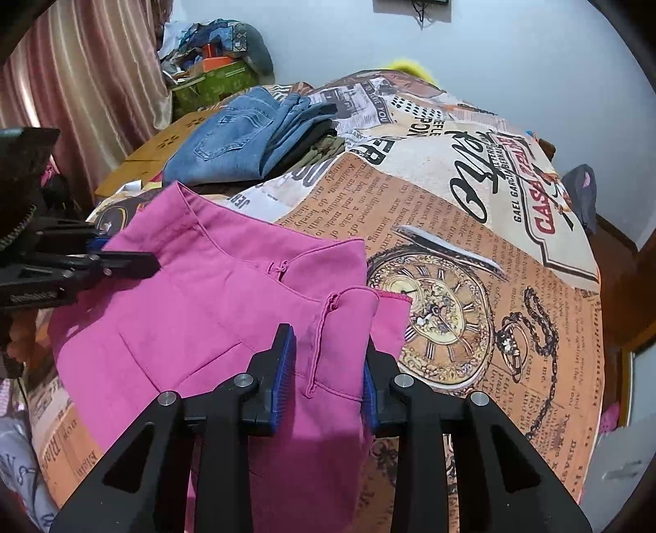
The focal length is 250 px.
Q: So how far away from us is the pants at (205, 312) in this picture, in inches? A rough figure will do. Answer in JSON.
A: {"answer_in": 6}
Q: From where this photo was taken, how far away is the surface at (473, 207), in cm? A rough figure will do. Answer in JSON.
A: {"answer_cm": 25}
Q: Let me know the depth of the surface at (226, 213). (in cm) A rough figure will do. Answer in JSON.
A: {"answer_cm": 18}
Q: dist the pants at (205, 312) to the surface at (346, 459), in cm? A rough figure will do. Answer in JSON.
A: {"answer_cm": 11}
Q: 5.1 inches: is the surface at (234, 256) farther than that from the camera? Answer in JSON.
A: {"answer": true}
